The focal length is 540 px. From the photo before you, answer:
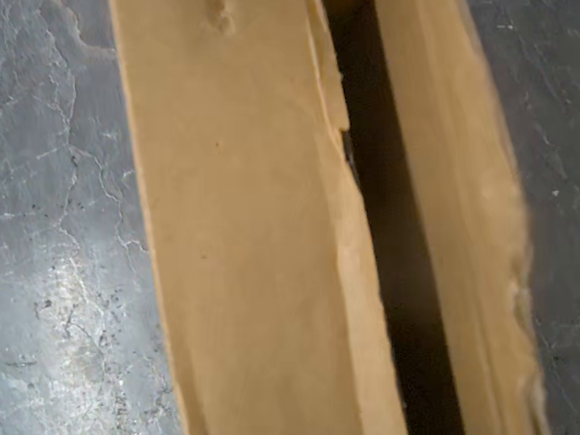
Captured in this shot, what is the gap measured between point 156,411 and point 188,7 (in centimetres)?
20.0

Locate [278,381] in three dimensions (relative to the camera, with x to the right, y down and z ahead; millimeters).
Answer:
(-2, 30, 101)

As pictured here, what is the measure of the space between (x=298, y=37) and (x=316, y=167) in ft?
0.083

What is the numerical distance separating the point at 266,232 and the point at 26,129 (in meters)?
0.235

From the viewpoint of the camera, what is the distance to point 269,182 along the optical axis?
110 mm

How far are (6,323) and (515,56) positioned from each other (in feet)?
0.953

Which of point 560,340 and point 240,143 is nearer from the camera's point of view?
point 240,143

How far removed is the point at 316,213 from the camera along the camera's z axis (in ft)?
0.353

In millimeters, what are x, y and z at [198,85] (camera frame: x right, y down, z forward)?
(-18, -24, 114)

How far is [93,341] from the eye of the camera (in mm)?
274

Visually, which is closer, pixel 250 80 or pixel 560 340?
pixel 250 80

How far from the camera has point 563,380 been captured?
0.836 feet

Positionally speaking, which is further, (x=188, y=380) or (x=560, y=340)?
(x=560, y=340)

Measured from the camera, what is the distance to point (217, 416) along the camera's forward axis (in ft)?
0.331

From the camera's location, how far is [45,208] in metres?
0.290

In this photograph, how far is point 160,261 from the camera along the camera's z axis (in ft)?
0.354

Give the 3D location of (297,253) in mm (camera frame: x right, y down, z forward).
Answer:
(2, 7, 106)

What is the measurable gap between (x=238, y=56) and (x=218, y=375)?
0.194 feet

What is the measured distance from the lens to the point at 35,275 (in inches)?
11.14

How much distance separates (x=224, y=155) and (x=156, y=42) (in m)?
0.026

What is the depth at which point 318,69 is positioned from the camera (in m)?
0.113
